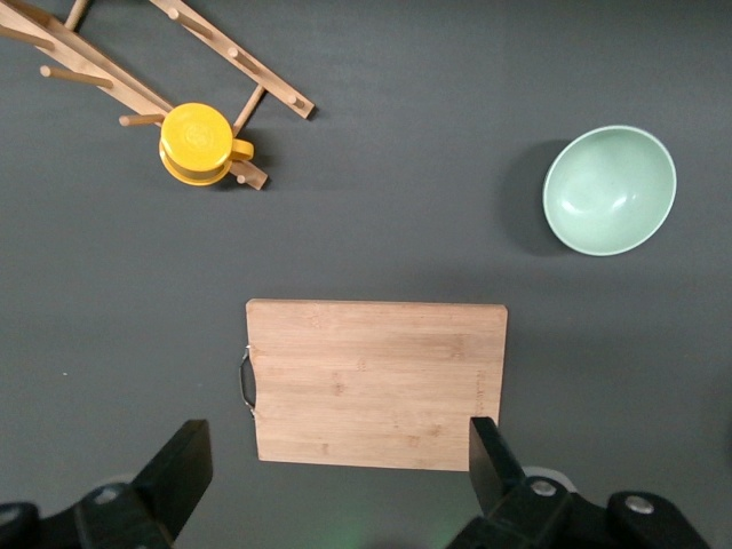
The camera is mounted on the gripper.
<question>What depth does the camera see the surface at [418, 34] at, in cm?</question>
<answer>48.8</answer>
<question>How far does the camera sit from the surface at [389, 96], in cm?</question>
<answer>50.6</answer>
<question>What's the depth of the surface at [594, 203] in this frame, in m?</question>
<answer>0.513</answer>
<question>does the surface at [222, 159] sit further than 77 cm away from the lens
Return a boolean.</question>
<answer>false</answer>
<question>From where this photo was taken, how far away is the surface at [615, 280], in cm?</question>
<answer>54.1</answer>
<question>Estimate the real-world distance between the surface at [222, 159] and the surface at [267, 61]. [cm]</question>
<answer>14.8</answer>
